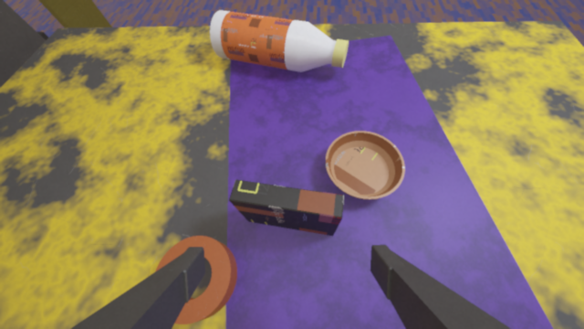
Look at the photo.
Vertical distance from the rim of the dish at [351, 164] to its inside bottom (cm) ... 1.5 cm
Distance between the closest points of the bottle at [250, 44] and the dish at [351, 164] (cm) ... 9.6 cm
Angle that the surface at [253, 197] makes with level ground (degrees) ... 1°
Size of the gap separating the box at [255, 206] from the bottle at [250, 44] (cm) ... 17.5 cm
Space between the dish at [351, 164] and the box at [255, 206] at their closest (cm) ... 2.0 cm
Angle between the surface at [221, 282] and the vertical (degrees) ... 90°
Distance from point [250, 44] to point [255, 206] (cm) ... 21.3 cm
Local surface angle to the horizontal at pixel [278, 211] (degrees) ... 89°
